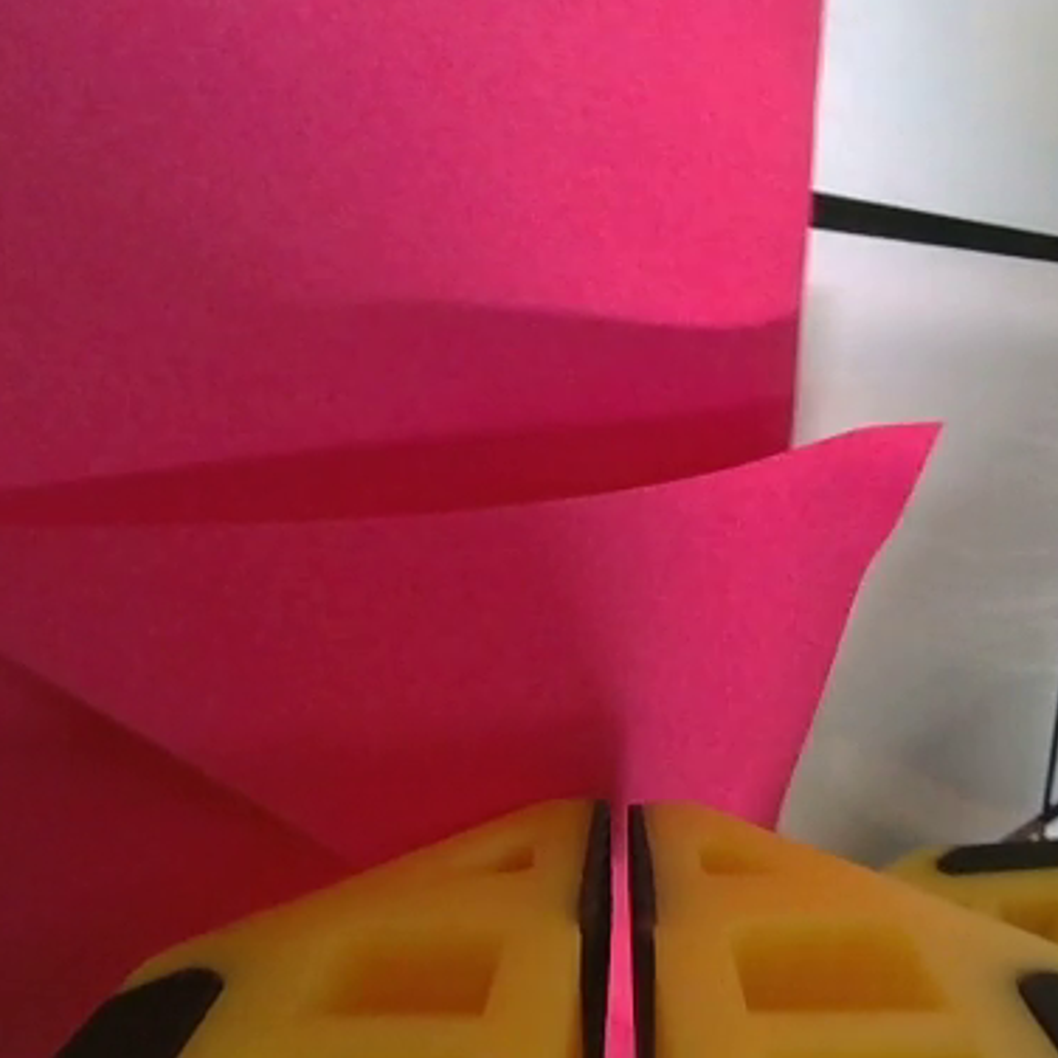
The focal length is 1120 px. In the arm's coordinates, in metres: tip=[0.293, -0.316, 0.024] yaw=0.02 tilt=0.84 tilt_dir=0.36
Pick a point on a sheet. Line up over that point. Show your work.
Sheet: at (274, 102)
Spot straight below the gripper: (558, 817)
Offset right in the image ~ -0.021 m
Offset up in the image ~ 0.060 m
Image right, in the arm's axes = (cos(yaw), sin(yaw)) = (cos(0.02), sin(0.02)) = (1.000, 0.020)
Image up, in the arm's axes = (-sin(yaw), cos(yaw)) = (-0.020, 1.000)
Move = offset right * image right + offset up * image up = -0.021 * (1.000, 0.020) + 0.060 * (-0.020, 1.000) = (-0.022, 0.060) m
New position = tip + move = (0.293, -0.316) + (-0.022, 0.060) = (0.271, -0.256) m
Distance to move = sqrt((-0.022)**2 + 0.060**2) = 0.064 m
Lined up already (within 0.02 m)? 0.064 >= 0.02, so no
